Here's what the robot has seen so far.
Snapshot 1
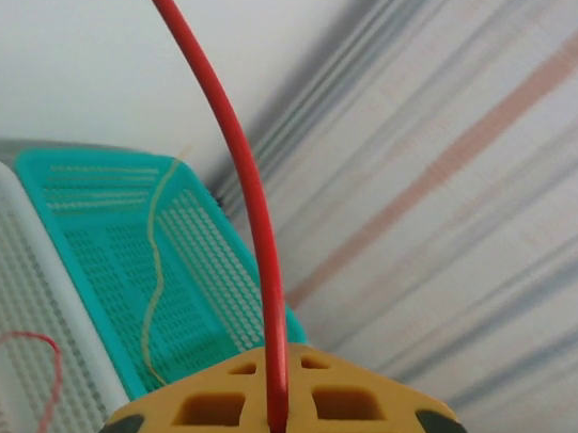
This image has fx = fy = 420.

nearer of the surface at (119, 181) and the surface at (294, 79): the surface at (119, 181)
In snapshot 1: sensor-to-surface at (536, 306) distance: 0.612 m
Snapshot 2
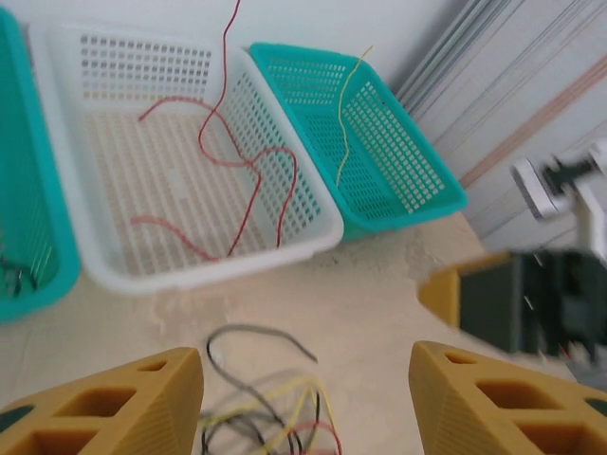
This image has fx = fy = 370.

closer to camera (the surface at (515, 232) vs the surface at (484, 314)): the surface at (484, 314)
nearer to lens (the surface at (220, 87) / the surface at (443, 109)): the surface at (220, 87)
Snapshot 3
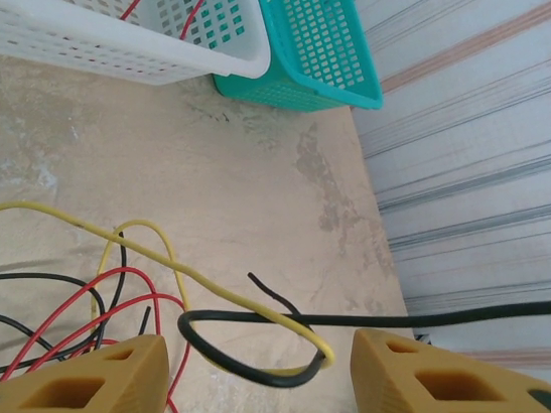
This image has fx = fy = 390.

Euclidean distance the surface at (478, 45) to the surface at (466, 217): 0.292 m
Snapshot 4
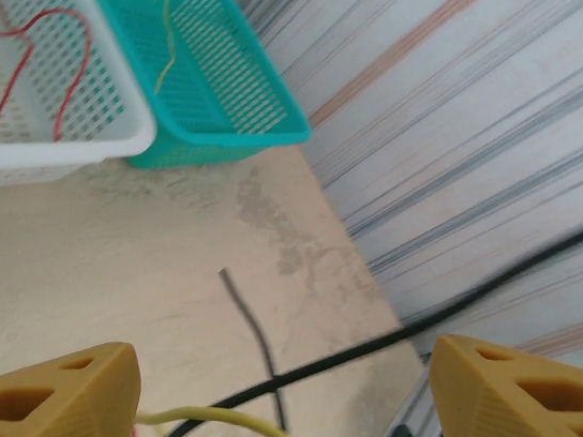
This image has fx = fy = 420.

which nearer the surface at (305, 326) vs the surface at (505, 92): the surface at (305, 326)
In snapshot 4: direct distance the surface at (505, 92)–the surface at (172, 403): 0.618 m
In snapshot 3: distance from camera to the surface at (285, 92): 0.432 m
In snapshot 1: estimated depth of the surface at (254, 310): 0.585 m
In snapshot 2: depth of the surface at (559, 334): 0.207 m
